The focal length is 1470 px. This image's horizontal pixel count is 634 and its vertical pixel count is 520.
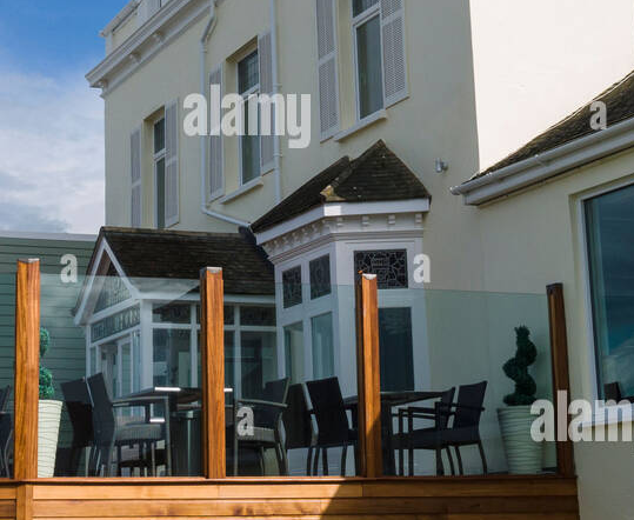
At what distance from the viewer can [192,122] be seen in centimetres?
1988

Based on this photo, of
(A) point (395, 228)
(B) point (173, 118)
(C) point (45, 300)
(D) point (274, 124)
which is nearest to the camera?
(C) point (45, 300)

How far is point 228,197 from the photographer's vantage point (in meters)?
18.6

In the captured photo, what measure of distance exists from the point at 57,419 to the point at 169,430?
93cm

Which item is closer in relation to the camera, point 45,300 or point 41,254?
point 45,300

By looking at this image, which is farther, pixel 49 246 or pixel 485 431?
pixel 49 246

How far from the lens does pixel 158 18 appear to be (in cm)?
2099

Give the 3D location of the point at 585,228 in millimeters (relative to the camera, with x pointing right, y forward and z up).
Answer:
(2256, 12496, 268)

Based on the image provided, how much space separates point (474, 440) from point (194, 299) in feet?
8.47

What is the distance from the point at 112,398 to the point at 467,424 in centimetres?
305

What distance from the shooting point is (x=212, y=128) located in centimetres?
1917

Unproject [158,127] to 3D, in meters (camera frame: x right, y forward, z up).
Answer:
(-2.39, 21.96, 1.99)

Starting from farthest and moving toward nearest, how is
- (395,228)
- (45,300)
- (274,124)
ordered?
(274,124) > (395,228) > (45,300)

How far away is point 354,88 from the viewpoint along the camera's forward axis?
16282 mm

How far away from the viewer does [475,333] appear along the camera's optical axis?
40.5 feet

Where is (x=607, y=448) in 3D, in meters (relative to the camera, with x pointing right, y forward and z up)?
(2.35, 12.13, -1.52)

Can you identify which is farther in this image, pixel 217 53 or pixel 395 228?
pixel 217 53

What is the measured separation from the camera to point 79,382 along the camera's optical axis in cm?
1101

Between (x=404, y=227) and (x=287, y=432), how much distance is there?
3.28 metres

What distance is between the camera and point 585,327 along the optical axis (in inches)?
485

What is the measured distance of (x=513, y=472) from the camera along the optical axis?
12367mm

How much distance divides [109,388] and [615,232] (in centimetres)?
434

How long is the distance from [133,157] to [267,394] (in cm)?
1107
